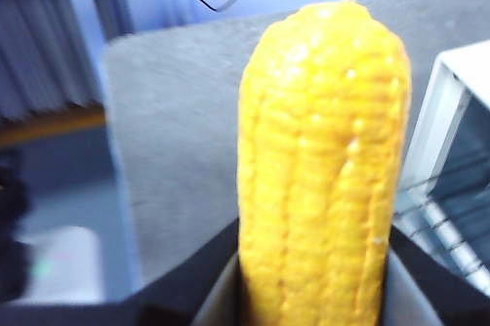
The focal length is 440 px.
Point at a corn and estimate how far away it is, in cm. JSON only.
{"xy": [324, 101], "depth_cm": 8.4}
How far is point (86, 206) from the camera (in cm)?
141.6
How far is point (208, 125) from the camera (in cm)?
56.9
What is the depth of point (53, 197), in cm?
143.3
